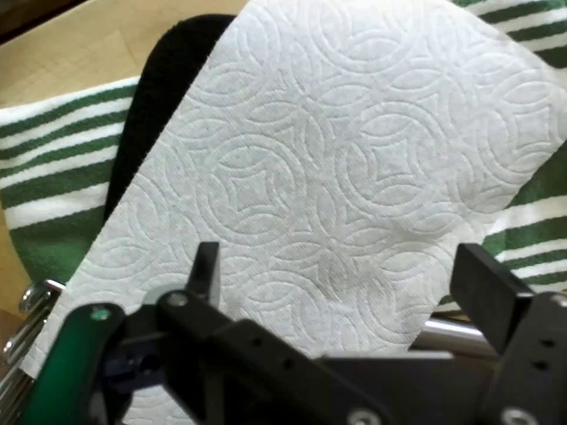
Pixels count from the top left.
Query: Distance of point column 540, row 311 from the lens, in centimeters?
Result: I'd say 11.4 cm.
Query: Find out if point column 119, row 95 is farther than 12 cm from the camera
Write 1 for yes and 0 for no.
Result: 1
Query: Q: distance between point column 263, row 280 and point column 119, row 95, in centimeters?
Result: About 12.8 cm apart.
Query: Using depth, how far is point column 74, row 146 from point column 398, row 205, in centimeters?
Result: Estimated: 17.7 cm.
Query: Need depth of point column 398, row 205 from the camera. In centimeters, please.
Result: 23.1 cm or so.
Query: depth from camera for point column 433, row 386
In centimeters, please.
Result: It's roughly 9.0 cm from the lens.
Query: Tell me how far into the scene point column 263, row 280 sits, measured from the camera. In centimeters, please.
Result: About 23.3 cm.
